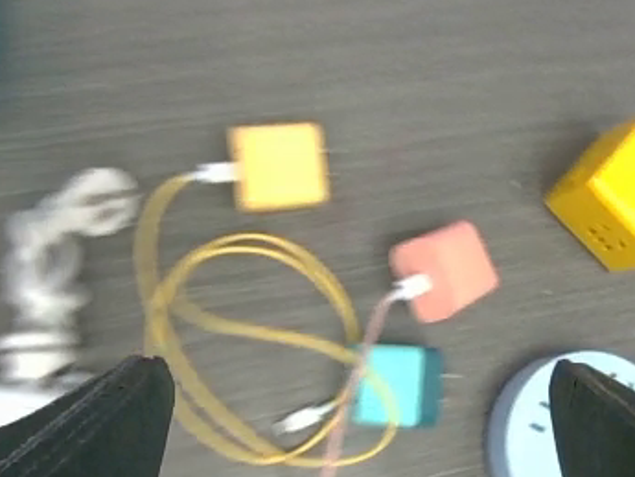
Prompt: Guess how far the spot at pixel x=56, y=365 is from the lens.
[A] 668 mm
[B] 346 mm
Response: [B] 346 mm

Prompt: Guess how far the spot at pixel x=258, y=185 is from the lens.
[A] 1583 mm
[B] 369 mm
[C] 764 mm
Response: [B] 369 mm

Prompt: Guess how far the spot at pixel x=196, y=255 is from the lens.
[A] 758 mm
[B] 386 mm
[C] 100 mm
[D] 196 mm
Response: [B] 386 mm

